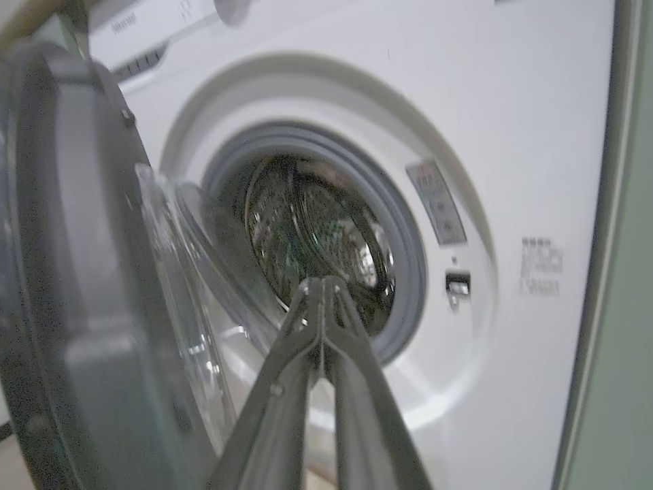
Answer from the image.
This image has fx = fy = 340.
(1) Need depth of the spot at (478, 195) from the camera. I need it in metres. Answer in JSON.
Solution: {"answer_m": 0.256}
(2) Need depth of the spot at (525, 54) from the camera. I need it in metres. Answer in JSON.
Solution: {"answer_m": 0.210}
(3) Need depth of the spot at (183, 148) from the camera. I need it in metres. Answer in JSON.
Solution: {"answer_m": 0.427}
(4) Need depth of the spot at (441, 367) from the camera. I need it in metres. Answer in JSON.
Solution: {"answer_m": 0.352}
